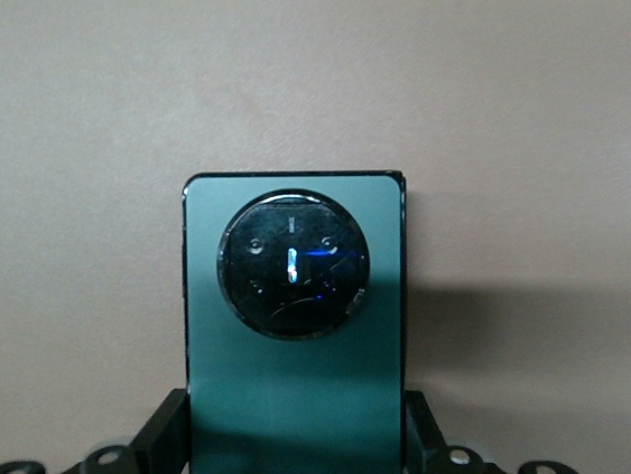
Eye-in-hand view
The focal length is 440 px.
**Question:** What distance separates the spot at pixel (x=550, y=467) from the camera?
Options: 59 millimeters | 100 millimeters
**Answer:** 100 millimeters

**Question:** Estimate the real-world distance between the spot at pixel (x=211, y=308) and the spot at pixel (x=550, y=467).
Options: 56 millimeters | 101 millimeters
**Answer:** 101 millimeters

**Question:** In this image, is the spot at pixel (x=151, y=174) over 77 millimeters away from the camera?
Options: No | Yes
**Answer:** Yes

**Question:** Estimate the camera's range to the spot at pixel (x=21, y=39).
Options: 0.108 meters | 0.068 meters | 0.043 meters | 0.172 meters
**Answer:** 0.172 meters

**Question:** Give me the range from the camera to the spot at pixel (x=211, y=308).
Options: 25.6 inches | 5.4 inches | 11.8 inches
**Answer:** 5.4 inches

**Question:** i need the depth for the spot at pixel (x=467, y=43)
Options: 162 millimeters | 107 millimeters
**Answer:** 162 millimeters

